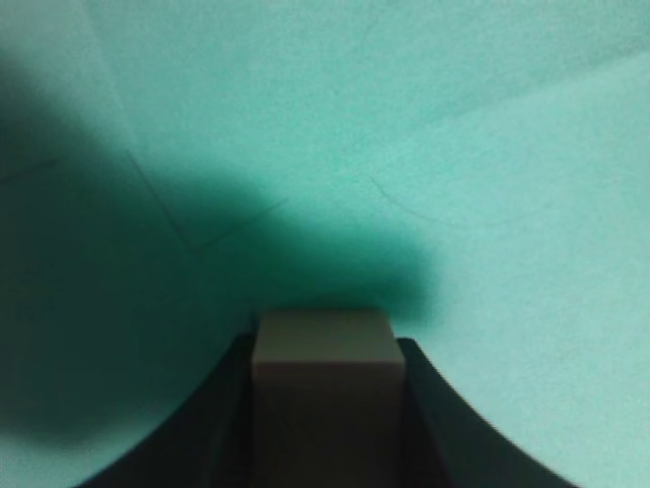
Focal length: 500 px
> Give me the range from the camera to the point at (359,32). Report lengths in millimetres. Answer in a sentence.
The point at (359,32) sits about 115 millimeters away.
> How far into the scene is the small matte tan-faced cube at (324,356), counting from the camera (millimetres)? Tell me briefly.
About 101 millimeters from the camera.
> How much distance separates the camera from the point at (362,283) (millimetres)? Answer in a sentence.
That's 125 millimeters.
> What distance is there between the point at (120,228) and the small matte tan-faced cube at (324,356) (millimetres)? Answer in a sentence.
They're about 58 millimeters apart.
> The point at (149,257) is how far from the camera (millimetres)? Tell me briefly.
Depth: 120 millimeters.
